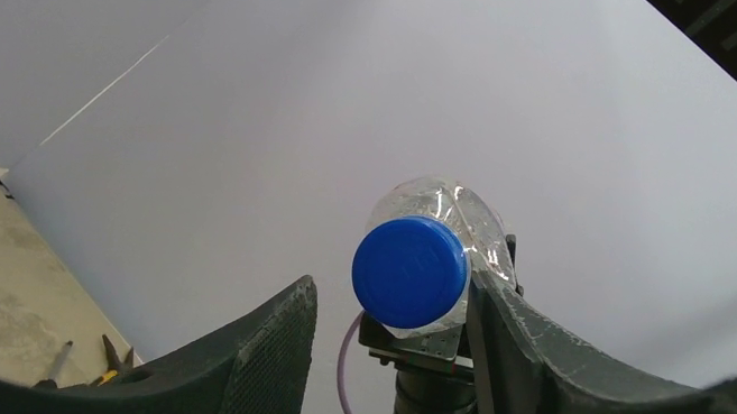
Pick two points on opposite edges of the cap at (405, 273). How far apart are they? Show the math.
Physical size ≈ 3.1 cm
Edges: (358, 297), (462, 245)
Apparent size = sqrt((462 - 358)^2 + (297 - 245)^2) = 116 px
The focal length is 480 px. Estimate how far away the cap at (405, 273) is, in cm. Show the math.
Depth = focal length * physical size / apparent size = 480 * 3.1 / 116 = 12.8 cm
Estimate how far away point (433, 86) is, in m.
0.764
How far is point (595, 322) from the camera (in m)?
0.700
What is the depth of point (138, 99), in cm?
77.7
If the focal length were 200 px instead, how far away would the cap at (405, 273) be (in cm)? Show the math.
Depth = focal length * physical size / apparent size = 200 * 3.1 / 116 = 5.3 cm
